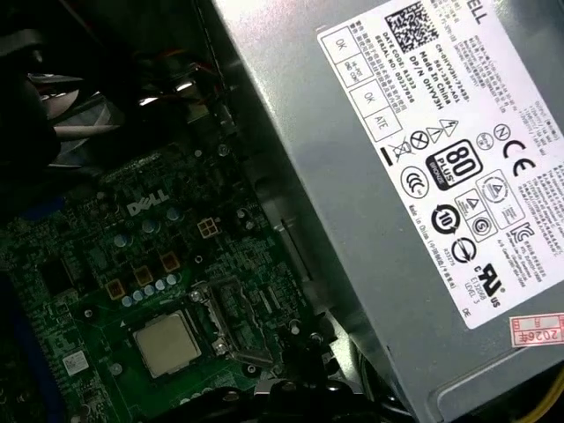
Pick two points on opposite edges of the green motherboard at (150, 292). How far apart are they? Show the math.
True span ~ 16.1 cm
Edge pixels: (39, 341), (278, 237)
Span in pixels = sqrt((278 - 39)**2 + (341 - 237)**2) = 261 px
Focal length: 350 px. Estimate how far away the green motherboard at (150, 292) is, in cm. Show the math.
Depth = focal length * true span / span in pixels = 350 * 16.1 / 261 = 21.6 cm
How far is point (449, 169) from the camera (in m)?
0.082
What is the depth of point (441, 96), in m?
0.083
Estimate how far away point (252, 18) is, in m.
0.083
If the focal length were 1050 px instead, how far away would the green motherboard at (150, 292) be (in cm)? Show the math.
Depth = focal length * true span / span in pixels = 1050 * 16.1 / 261 = 64.8 cm
